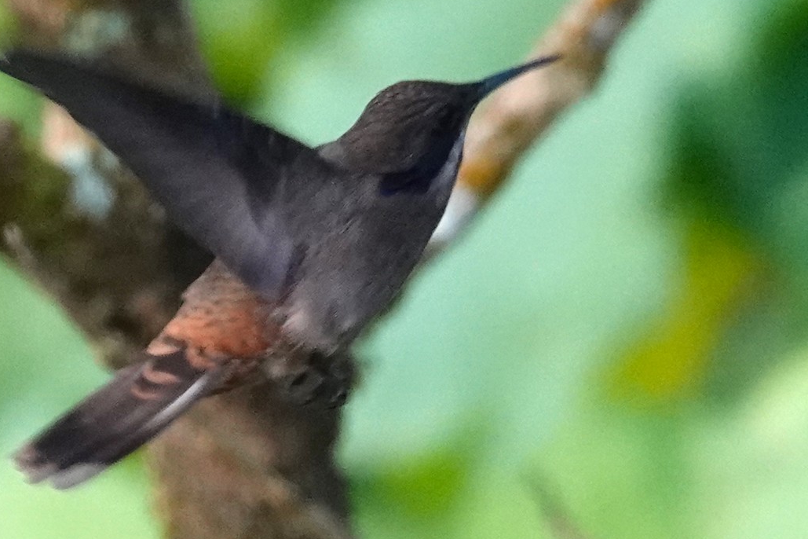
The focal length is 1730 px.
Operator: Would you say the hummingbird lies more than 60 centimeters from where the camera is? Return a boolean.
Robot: False
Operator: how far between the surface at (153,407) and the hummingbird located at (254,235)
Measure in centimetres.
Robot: 3.3 centimeters
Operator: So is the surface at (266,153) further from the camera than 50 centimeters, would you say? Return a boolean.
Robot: False
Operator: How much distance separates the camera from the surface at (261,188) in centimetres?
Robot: 26.8 centimeters
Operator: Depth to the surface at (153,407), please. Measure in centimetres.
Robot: 28.2 centimeters
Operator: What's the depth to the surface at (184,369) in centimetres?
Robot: 29.2 centimeters
